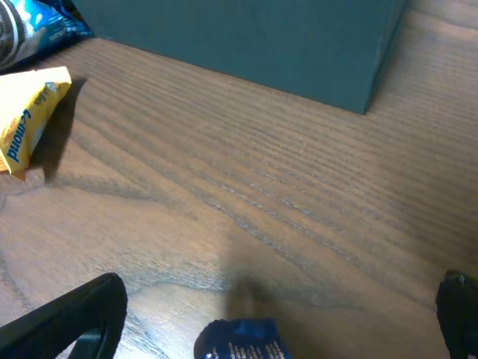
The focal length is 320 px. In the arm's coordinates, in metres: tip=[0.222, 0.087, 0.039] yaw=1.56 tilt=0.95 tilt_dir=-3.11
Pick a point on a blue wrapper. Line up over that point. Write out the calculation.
Blue wrapper: pixel (242, 342)
Going straight down, the gripper lands at: (286, 317)
Gap right in the picture ≈ -0.015 m
Gap up in the picture ≈ -0.011 m
Picture right, in the arm's axes = (cos(yaw), sin(yaw)) = (cos(1.56), sin(1.56)) = (0.011, 1.000)
Picture up, in the arm's axes = (-sin(yaw), cos(yaw)) = (-1.000, 0.011)
Move = gap right × picture right + gap up × picture up = -0.015 × (0.011, 1.000) + (-0.011) × (-1.000, 0.011) = (0.011, -0.015) m
Target = tip + move = (0.222, 0.087) + (0.011, -0.015) = (0.233, 0.072) m
Length of the move = √(0.011² + (-0.015)²) = 0.019 m
Lined up to begin with (within 0.02 m)? 0.019 < 0.02, so yes
